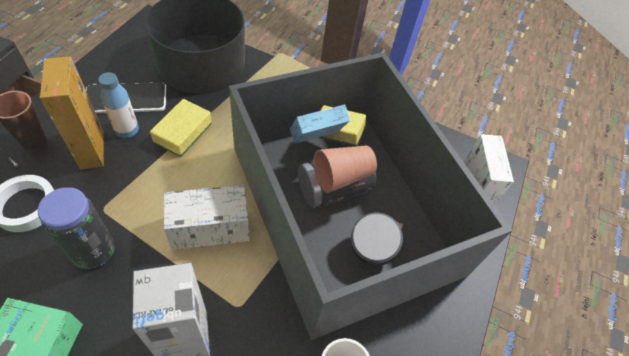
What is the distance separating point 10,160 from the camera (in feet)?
2.734

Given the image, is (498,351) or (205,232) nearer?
(205,232)

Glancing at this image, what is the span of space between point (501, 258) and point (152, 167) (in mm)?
667

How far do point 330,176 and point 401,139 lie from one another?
0.176m

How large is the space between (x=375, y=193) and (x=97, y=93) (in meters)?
0.608

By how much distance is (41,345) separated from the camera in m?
0.612

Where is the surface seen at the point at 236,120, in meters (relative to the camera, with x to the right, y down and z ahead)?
(-0.136, -0.100, 0.790)

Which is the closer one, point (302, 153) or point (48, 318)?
point (48, 318)

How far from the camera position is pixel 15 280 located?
2.347 ft

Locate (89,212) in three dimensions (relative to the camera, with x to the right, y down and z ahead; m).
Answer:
(-0.323, 0.050, 0.651)

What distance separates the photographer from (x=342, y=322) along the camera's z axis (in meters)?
0.696

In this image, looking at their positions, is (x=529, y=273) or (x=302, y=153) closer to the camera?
(x=302, y=153)

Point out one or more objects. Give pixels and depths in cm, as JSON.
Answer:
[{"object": "box", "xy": [170, 311], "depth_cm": 52.3}, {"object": "cup", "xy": [343, 166], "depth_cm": 71.9}, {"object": "can", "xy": [376, 239], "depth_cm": 74.3}, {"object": "bottle", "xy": [118, 106], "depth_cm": 82.3}]

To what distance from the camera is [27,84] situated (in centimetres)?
161.0

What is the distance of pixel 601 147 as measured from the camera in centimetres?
223.1

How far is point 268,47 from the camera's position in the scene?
2.406 metres

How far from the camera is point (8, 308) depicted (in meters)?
0.634

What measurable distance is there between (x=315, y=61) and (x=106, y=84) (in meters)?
1.696
